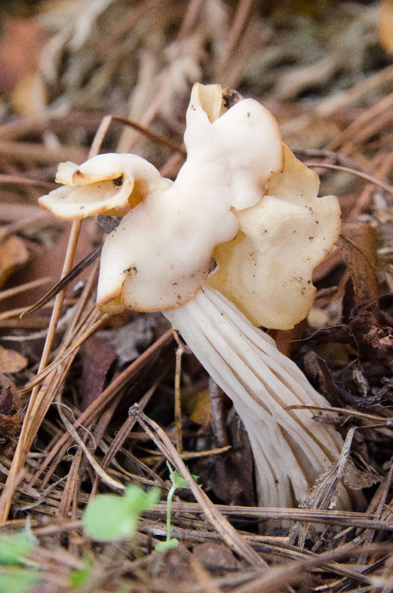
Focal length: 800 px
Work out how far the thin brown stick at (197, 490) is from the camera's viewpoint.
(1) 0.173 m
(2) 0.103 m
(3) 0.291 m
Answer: (1)
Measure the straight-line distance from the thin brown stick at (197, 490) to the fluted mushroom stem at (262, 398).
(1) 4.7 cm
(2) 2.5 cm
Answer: (2)
